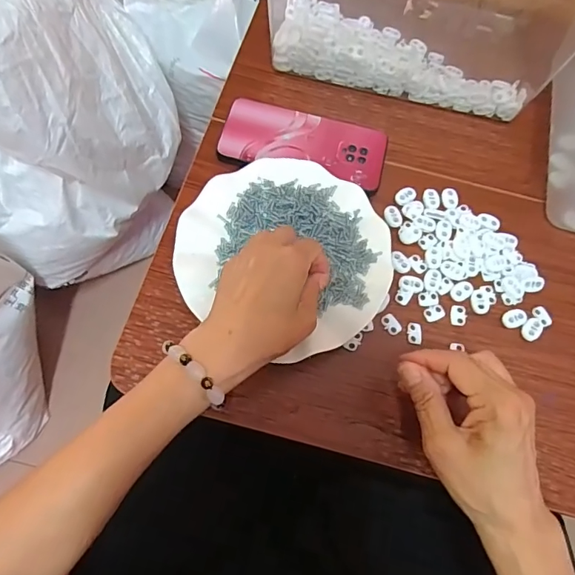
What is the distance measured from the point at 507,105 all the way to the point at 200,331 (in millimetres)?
399

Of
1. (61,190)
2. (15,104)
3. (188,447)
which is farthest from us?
(61,190)

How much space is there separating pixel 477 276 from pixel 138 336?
30.8 cm

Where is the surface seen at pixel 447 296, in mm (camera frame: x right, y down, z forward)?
(146, 8, 411)

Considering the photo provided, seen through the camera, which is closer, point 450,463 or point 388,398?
point 450,463

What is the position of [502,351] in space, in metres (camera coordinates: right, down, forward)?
(0.189, 0.056, 0.395)

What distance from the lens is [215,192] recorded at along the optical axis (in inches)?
16.25

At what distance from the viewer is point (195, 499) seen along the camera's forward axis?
46.1cm

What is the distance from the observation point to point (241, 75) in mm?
496

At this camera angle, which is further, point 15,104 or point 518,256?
point 15,104

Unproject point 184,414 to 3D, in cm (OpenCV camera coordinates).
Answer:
(-6.8, 8.4, 30.0)

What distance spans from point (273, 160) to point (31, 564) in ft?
1.172

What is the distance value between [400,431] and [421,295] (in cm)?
12.2

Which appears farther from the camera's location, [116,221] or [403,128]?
[116,221]

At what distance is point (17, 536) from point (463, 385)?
0.288m

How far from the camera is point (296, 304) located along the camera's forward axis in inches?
12.88

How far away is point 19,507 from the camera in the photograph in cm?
26.9

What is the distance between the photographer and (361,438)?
14.34 inches

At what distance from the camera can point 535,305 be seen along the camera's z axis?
0.414m

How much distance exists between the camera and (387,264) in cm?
39.7

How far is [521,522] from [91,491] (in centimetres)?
26.4

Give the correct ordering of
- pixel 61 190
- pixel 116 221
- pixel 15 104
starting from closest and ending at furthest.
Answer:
pixel 15 104, pixel 61 190, pixel 116 221

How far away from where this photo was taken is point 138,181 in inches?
27.93
